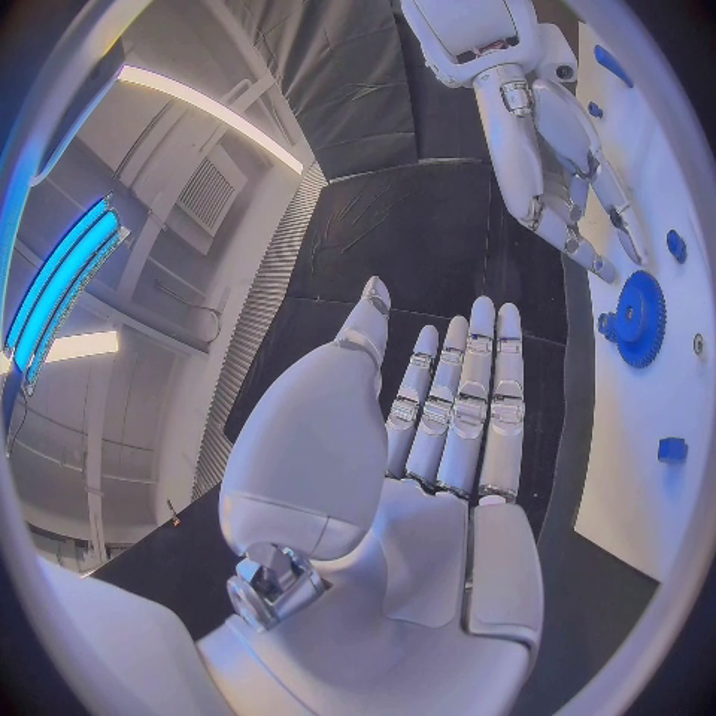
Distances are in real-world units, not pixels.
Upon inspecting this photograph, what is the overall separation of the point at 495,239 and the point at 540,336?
0.364m

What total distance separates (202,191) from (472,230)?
6.573 feet

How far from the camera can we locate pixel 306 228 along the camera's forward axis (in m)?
1.176

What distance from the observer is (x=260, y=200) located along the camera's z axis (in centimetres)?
157.0

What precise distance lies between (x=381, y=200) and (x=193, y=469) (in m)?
1.944

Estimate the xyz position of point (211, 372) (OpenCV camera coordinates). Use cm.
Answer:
(-112.7, 6.3, 127.9)

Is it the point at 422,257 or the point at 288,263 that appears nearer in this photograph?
the point at 422,257

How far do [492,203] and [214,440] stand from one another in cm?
192.5

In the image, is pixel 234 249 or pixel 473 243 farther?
pixel 234 249

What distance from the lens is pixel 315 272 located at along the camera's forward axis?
1.036m

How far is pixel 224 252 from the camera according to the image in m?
1.430

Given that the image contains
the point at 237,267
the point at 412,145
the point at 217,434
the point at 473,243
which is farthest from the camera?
the point at 237,267

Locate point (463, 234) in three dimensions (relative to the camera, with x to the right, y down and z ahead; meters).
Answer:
(0.434, -0.430, 0.729)

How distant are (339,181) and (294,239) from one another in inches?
17.72

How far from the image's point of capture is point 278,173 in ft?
5.456

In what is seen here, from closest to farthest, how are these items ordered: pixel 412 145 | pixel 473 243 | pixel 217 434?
pixel 473 243 < pixel 412 145 < pixel 217 434

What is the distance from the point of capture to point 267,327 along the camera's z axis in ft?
3.752

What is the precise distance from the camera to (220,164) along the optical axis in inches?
47.69

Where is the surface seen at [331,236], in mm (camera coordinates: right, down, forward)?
(-162, -566, 1050)

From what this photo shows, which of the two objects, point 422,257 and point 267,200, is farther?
point 267,200

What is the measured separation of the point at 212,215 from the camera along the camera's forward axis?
1.318 meters

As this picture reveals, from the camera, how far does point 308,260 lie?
1.090 metres

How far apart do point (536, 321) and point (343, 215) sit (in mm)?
1041
